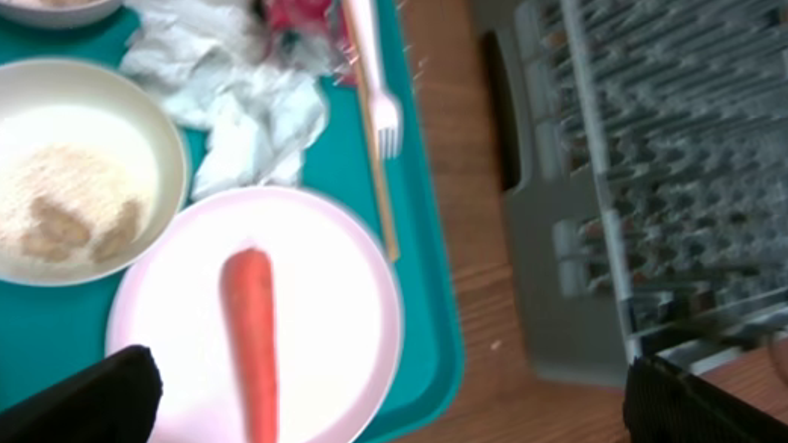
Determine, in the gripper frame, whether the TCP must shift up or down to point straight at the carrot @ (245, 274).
down
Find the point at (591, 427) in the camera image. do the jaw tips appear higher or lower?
higher
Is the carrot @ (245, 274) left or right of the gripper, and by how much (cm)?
left by 9.1 centimeters
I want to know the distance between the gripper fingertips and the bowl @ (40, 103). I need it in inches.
10.9 inches
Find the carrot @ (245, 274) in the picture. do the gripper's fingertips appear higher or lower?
lower
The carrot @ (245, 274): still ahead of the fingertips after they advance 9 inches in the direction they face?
no
